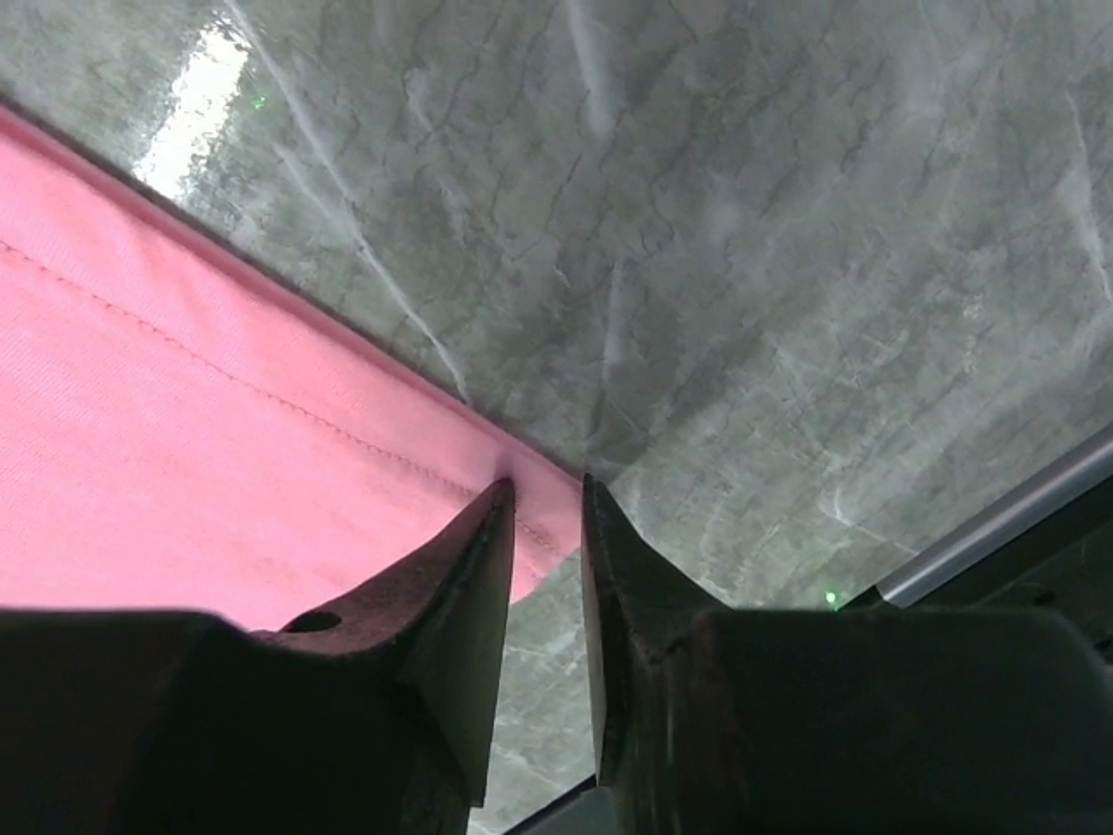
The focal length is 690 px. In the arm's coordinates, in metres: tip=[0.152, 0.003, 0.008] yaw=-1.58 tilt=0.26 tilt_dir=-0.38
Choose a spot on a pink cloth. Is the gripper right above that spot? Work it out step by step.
Pink cloth: at (214, 451)
Where the gripper would land: (544, 487)
Error right in the image ~ -0.065 m
Error up in the image ~ 0.016 m
Image right, in the arm's axes = (cos(yaw), sin(yaw)) = (cos(-1.58), sin(-1.58)) = (-0.009, -1.000)
Image up, in the arm's axes = (-sin(yaw), cos(yaw)) = (1.000, -0.009)
Move = error right * image right + error up * image up = -0.065 * (-0.009, -1.000) + 0.016 * (1.000, -0.009) = (0.017, 0.065) m
New position = tip + move = (0.152, 0.003) + (0.017, 0.065) = (0.169, 0.068) m
Length of the move = sqrt(0.017**2 + 0.065**2) = 0.067 m
Lined up (within 0.02 m)? 0.067 >= 0.02, so no
